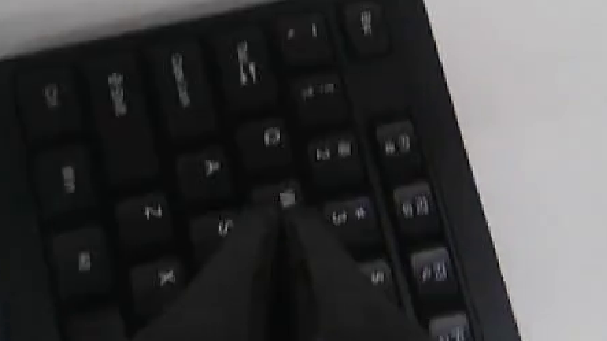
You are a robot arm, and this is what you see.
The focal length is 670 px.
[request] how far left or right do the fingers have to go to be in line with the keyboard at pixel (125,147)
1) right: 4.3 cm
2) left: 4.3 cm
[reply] 2
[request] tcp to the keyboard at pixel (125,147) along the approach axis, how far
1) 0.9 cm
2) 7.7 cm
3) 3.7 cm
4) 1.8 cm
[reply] 2
